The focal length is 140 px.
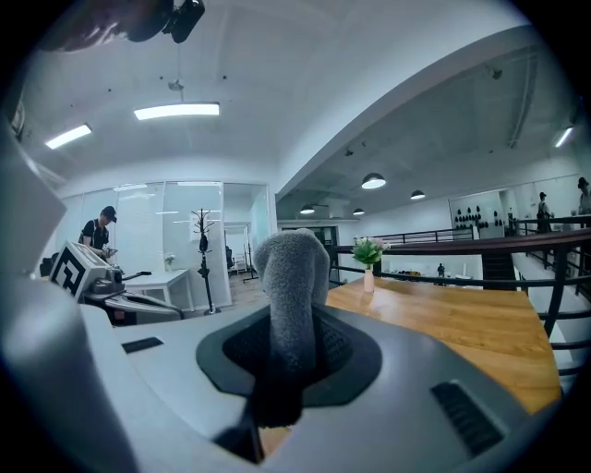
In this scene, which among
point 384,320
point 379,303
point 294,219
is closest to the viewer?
point 384,320

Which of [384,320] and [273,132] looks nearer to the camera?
[384,320]

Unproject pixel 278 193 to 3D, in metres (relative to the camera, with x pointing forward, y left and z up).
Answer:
(2.934, 0.384, 0.877)

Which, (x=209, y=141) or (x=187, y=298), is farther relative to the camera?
(x=209, y=141)

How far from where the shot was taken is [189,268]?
6.879 ft

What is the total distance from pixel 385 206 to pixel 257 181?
16.941ft

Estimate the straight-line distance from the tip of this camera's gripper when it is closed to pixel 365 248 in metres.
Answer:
0.696

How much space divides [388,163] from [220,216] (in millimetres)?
4557

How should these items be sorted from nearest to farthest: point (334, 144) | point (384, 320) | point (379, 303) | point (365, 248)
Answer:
point (384, 320)
point (379, 303)
point (365, 248)
point (334, 144)

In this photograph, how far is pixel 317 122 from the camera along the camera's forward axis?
1589 millimetres

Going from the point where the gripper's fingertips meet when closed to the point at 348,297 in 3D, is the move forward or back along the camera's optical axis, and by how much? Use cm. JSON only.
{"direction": "forward", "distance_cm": 57.5}

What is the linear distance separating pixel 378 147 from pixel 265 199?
117.83 inches

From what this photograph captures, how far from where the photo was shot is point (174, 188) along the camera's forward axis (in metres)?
2.021

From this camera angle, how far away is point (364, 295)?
2.201ft

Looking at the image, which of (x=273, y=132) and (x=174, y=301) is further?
(x=273, y=132)

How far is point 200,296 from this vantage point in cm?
214.0

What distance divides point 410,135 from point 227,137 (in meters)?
3.945

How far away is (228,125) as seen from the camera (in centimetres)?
209.1

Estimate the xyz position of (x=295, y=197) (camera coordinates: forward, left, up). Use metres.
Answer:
(5.333, 0.042, 1.438)

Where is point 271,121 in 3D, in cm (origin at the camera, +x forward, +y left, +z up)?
(220.8, 47.8, 214.8)

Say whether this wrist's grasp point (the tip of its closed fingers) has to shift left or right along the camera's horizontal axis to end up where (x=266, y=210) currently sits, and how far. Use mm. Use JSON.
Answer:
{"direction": "left", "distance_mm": 640}

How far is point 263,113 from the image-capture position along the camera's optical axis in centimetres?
197.8

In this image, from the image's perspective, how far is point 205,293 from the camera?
2185 mm

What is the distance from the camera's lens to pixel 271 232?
2.874 metres

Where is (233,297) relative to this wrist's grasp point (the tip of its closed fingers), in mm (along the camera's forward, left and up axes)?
(2640, 1376, -1355)

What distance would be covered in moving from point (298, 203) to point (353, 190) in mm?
2316

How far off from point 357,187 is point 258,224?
400.8 centimetres
